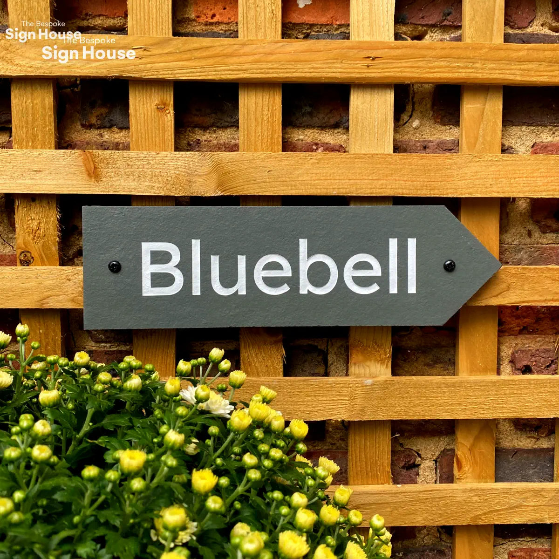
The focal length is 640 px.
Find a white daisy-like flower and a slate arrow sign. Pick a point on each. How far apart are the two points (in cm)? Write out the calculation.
White daisy-like flower: at (210, 404), depth ~ 47.1 cm
Slate arrow sign: at (279, 267), depth ~ 57.6 cm
Difference across the image ~ 11.5 cm
Depth difference = 57.6 - 47.1 = 10.5 cm
Total distance = sqrt(difference across the image**2 + depth difference**2) = sqrt(11.5**2 + 10.5**2) = 15.6 cm
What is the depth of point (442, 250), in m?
0.582
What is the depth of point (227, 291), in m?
0.574
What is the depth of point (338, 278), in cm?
58.0
